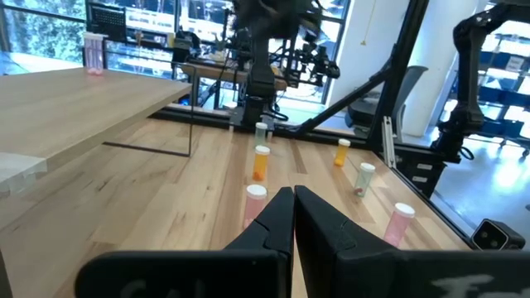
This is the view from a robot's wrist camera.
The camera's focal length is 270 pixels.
To give the small orange bottle seen at (x=262, y=150) more sideways clearance from the pink bottle seen at (x=403, y=213), which way should the small orange bottle seen at (x=262, y=150) be slid in the image, left or right?
A. right B. left
B
If a tracker's offset is estimated x minus true x (rightward positive), and it put the estimate on the small orange bottle seen at (x=262, y=150) when the truth was the pink bottle seen at (x=403, y=213), is the offset negative or positive?
A. positive B. negative
B
If the photo is cropped starting at the lower edge, would the pink bottle seen at (x=403, y=213) be removed before the small orange bottle seen at (x=262, y=150)?
A. yes B. no
A
In pixel coordinates where y counts downward from the top row, which of the small orange bottle seen at (x=262, y=150) or the pink bottle seen at (x=403, y=213) has the larger y value?
A. the pink bottle B. the small orange bottle
A
